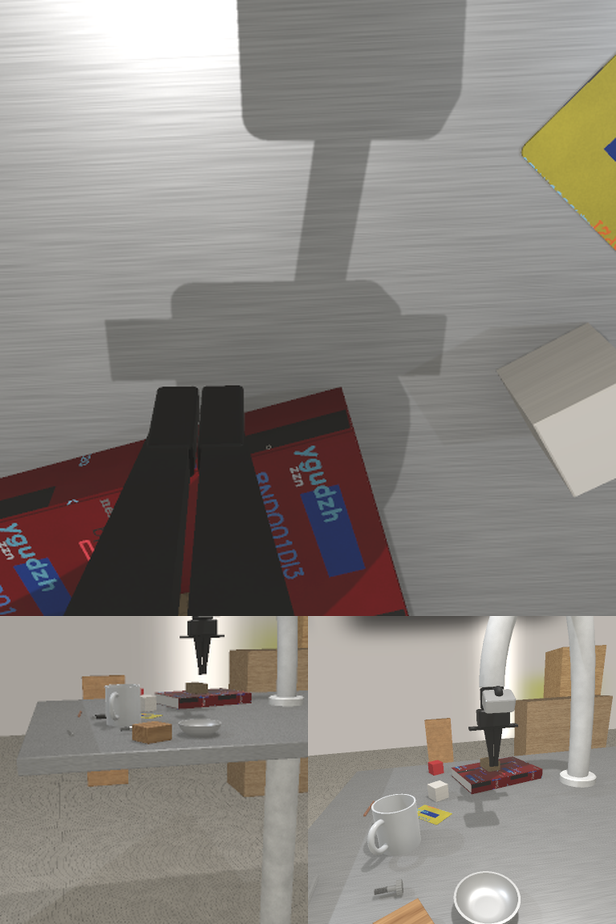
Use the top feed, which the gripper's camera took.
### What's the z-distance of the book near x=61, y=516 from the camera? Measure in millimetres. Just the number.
244

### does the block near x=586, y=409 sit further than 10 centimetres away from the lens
yes

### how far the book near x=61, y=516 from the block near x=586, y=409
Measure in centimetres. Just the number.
18.9

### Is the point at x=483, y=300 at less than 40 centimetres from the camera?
yes

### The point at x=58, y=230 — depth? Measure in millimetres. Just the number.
227

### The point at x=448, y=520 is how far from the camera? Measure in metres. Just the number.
0.298

